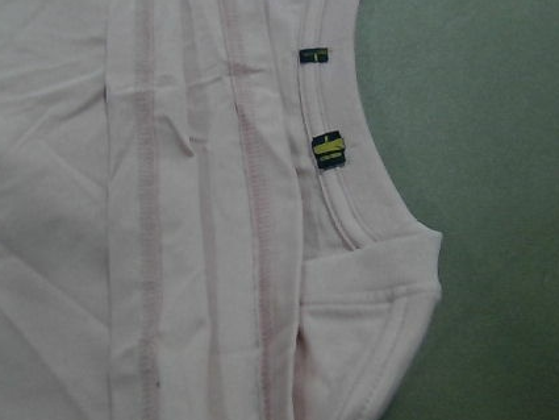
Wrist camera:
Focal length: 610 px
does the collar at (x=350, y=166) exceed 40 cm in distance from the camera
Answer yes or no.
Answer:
No.
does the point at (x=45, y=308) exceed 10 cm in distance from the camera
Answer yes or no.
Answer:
Yes.
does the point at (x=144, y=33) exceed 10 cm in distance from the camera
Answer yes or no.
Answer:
Yes.
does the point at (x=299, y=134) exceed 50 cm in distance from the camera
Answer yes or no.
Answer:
No.
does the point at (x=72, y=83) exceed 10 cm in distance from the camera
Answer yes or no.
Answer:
Yes.
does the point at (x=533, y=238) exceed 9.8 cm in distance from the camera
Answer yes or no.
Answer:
Yes.
